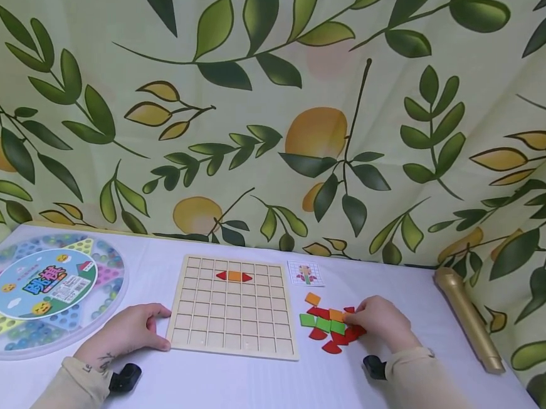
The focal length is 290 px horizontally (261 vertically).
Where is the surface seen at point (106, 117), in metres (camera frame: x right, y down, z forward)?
(-0.284, -0.166, 0.462)

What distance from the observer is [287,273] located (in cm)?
64.4

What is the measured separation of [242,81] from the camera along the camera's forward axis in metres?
0.449

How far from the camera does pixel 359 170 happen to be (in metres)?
0.581

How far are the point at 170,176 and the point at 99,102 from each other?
0.625 ft

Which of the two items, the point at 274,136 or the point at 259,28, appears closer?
the point at 259,28

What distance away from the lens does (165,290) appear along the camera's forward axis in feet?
1.746

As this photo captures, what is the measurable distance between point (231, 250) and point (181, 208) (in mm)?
159

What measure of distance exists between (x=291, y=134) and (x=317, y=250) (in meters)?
0.331

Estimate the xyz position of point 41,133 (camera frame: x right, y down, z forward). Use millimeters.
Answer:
(-423, -147, 475)

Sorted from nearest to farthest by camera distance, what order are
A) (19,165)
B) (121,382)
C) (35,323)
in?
(121,382)
(35,323)
(19,165)

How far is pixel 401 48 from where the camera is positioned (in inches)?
17.31

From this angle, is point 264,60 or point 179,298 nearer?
point 264,60

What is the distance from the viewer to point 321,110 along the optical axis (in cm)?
48.7

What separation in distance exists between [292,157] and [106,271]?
43.0 centimetres

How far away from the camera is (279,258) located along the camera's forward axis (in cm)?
67.8

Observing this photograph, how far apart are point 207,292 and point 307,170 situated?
322 mm

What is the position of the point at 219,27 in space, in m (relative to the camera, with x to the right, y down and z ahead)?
(-0.074, -0.271, 0.398)

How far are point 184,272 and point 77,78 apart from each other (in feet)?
1.413

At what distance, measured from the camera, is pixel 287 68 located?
446mm

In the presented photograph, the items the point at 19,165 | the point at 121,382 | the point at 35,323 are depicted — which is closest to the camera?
the point at 121,382

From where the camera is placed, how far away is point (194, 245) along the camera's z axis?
2.151 ft

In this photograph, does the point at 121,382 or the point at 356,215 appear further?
the point at 356,215
